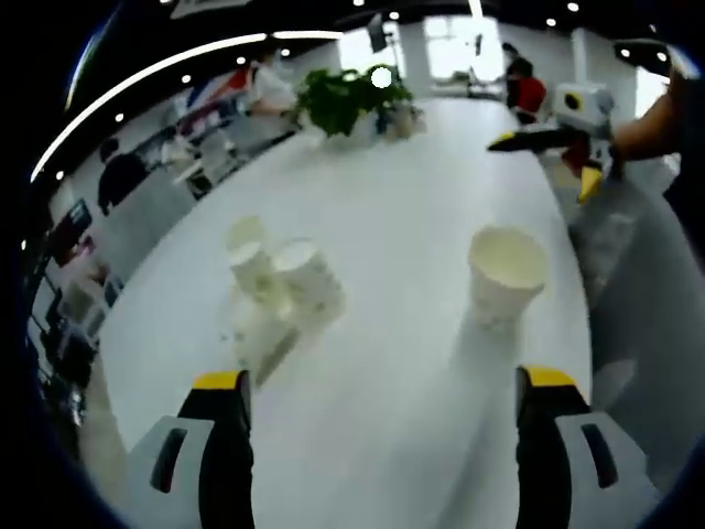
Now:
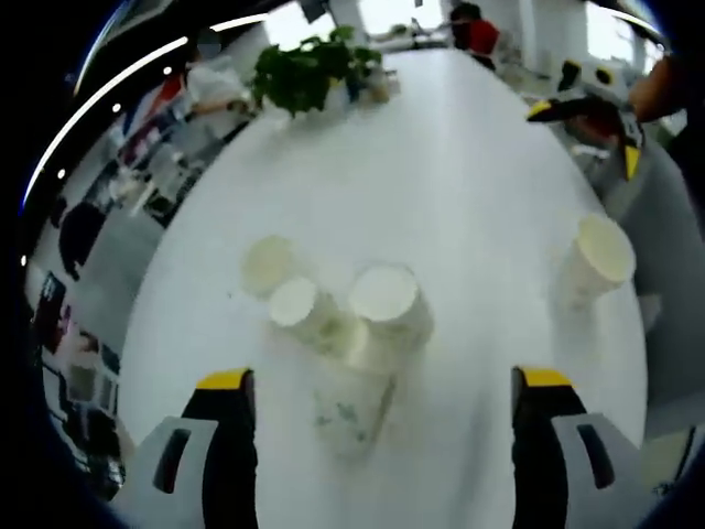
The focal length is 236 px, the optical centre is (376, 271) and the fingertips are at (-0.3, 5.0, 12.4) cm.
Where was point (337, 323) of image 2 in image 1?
[269, 281]
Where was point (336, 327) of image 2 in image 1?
[268, 285]
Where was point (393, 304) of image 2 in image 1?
[294, 263]
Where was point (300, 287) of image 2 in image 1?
[252, 245]
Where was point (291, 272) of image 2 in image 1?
[253, 237]
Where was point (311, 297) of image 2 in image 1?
[254, 250]
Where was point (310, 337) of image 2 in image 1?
[247, 286]
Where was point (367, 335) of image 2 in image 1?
[291, 300]
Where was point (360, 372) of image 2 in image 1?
[274, 319]
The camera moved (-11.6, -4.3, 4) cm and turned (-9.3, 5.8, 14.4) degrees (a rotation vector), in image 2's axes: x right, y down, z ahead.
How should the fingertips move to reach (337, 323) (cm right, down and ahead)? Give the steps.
In image 1: (269, 281)
Lens distortion: too large to triangulate
Depth: about 21.6 cm
Right of the camera: about -3.7 cm
Down from the camera: about 4.9 cm
Offset = (right, down, depth) - fingertips = (-3.7, 4.9, 21.6) - (-0.3, 5.0, 12.4) = (-3.4, -0.1, 9.2) cm
Between the fingers? no
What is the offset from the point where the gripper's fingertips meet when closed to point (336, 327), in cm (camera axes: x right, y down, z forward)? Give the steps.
In image 1: (268, 285)
Lens distortion: too large to triangulate
Depth: about 21.5 cm
Right of the camera: about -3.8 cm
Down from the camera: about 5.3 cm
Offset = (right, down, depth) - fingertips = (-3.8, 5.3, 21.5) - (-0.3, 5.0, 12.4) = (-3.5, 0.3, 9.1) cm
Between the fingers? no
